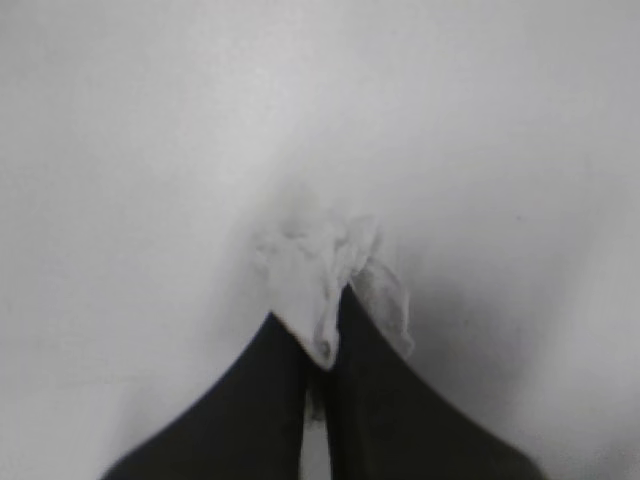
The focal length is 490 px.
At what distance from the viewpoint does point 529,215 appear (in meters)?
0.120

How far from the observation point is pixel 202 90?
4.75 inches

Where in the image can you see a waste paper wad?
(320, 271)

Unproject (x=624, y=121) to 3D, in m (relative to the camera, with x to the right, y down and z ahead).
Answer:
(0.072, -0.024, 0.118)

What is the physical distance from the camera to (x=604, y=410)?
0.401 feet

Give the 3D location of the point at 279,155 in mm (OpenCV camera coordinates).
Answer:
(-11, -16, 121)

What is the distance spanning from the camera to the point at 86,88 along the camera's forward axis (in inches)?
4.79

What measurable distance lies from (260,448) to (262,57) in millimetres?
90

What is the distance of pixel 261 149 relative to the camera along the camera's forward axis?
12.1 centimetres

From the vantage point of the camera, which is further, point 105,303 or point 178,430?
point 105,303

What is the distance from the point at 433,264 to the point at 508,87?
0.046 meters

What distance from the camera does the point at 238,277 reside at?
12.4cm

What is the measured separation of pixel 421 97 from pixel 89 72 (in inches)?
3.21

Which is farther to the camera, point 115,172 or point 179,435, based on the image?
point 115,172

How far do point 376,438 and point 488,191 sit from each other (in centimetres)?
7.5

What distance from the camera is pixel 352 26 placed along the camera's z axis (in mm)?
119

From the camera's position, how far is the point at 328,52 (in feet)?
0.391

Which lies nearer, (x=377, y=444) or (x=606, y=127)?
(x=377, y=444)
